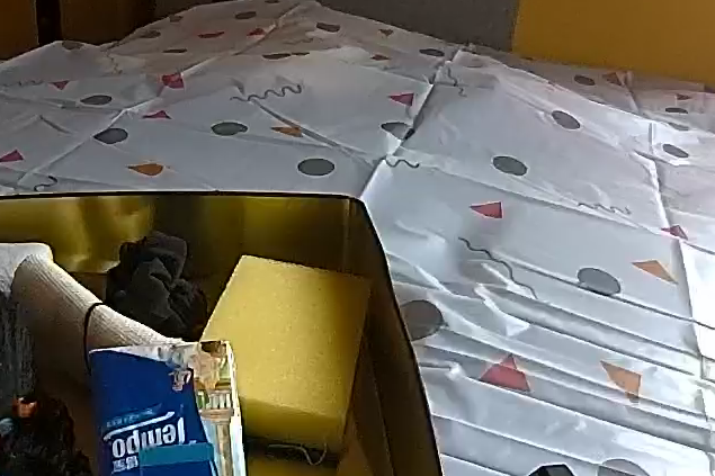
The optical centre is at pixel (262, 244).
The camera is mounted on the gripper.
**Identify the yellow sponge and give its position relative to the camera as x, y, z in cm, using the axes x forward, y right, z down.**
(31.3, 1.5, 2.2)

